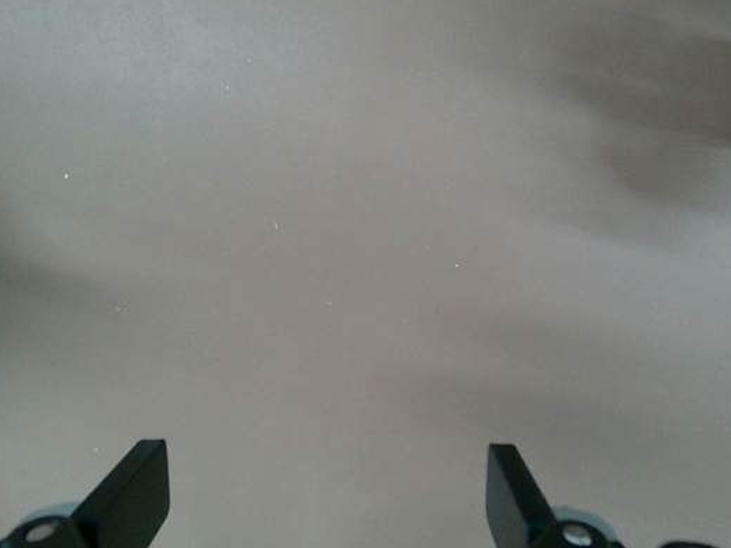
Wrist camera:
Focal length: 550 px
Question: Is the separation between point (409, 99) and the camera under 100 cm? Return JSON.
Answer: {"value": true}

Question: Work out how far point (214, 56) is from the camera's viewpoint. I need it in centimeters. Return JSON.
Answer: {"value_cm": 52.7}

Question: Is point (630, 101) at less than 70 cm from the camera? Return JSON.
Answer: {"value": true}

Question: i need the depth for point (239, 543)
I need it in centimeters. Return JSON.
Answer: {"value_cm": 64.3}

